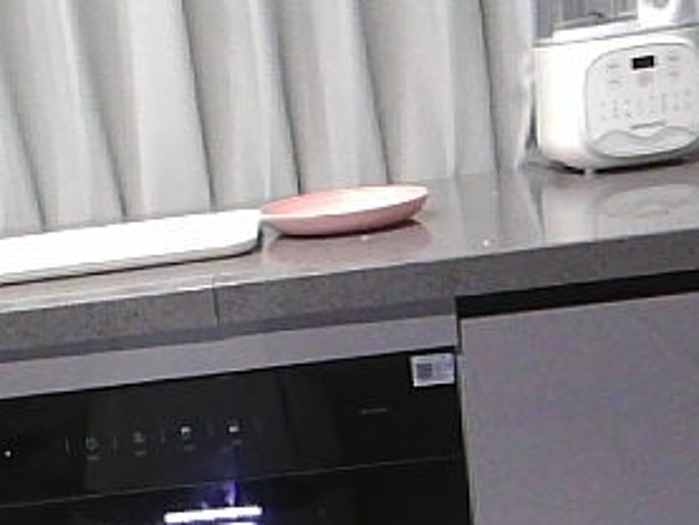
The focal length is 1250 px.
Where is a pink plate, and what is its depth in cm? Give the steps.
Pixel: (382, 200)
Edge pixels: (261, 219), (421, 203)
Size in pixels = √((421 − 261)² + (219 − 203)²) = 161 px
True size ≈ 18.1 cm
Depth = focal length × true size ÷ size in pixels = 1250 × 18.1 ÷ 161 = 140.5 cm
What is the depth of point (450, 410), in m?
1.22
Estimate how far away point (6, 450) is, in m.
1.25
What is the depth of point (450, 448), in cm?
123.5
